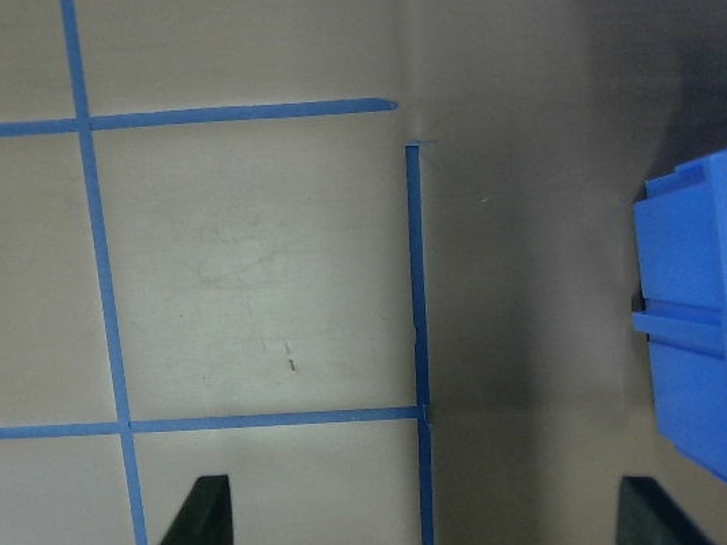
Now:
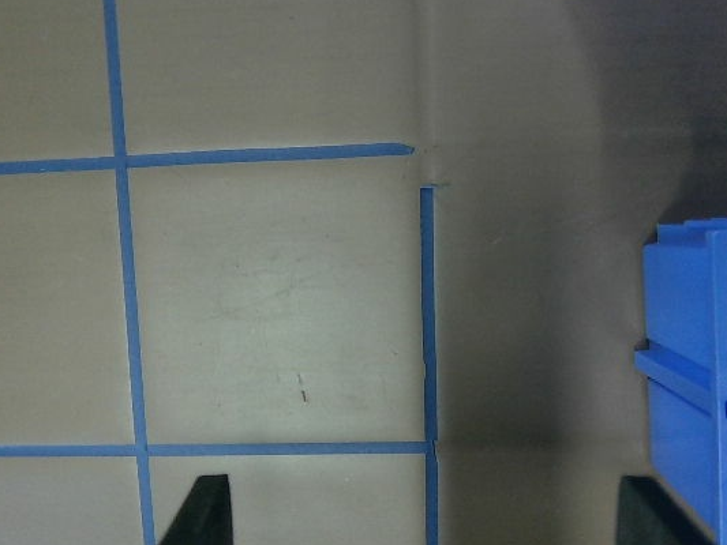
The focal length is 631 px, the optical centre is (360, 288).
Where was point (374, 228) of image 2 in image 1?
[359, 189]
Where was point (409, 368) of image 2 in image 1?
[399, 332]
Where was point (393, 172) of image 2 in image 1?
[377, 129]
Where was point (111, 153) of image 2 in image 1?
[72, 114]
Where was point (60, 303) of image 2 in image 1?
[28, 278]
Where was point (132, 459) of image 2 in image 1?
[116, 437]
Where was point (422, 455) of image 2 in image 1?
[414, 420]
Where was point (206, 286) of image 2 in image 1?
[184, 255]
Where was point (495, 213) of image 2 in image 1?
[484, 170]
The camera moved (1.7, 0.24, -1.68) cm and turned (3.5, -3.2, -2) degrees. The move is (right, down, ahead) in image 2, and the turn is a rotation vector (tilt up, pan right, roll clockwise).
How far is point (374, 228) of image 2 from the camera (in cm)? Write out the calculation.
Same point in image 1: (359, 189)
Lens distortion: small
Corrected for the turn = (359, 189) rotated by (-3.5, 3.2, 2) degrees = (397, 229)
Parallax in x = 397 − 374 = 23 px
Pixels from centre = 397 − 360 = 37 px
Depth = (focal length × move right − pixels from centre × move ahead) / parallax = (631 × 1.7 − 37 × (-1.68)) / 23 = (1072.7 − (-62.16)) / 23 = 1134.86 / 23 = 49.3 cm
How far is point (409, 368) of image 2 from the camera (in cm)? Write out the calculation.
Same point in image 1: (399, 332)
Lens distortion: small
Corrected for the turn = (399, 332) rotated by (-3.5, 3.2, 2) degrees = (433, 373)
Parallax in x = 433 − 409 = 24 px
Pixels from centre = 433 − 360 = 73 px
Depth = (focal length × move right − pixels from centre × move ahead) / parallax = (631 × 1.7 − 73 × (-1.68)) / 24 = (1072.7 − (-122.64)) / 24 = 1195.34 / 24 = 49.8 cm
